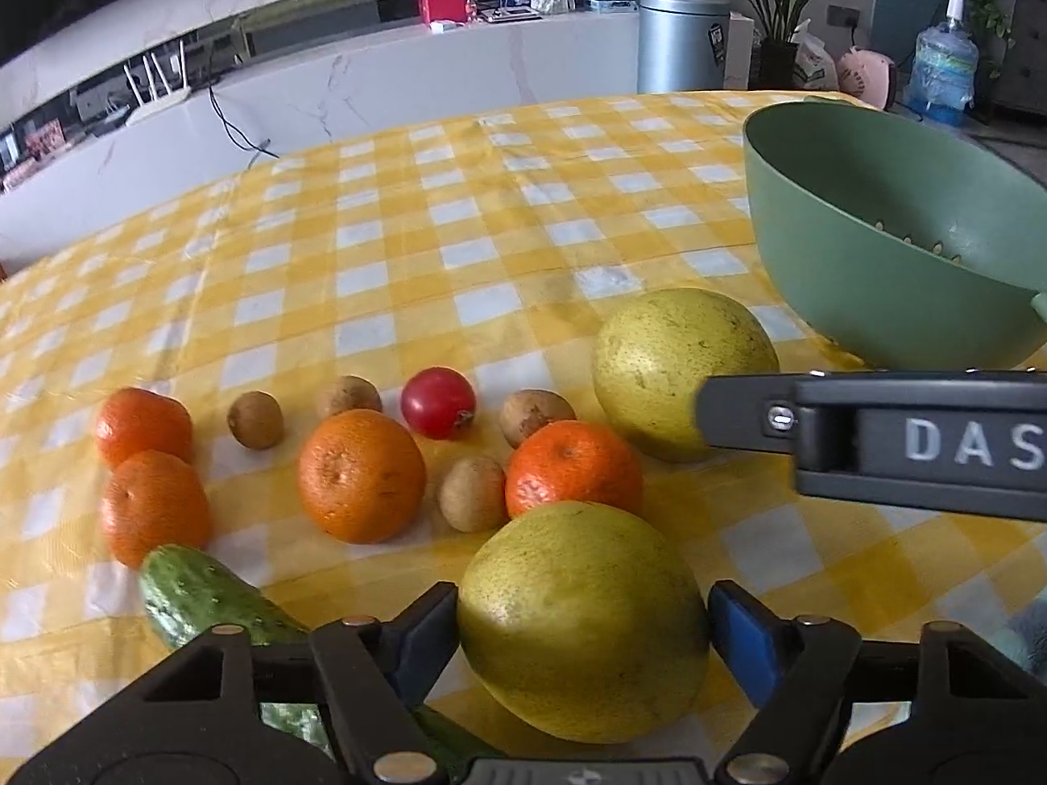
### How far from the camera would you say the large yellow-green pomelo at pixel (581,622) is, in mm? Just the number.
120

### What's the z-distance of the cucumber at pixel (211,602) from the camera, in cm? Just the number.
15

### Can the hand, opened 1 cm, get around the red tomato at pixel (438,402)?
no

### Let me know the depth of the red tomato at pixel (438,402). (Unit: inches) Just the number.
9

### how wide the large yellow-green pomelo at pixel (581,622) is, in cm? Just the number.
5

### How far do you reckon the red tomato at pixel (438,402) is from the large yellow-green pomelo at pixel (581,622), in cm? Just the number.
13

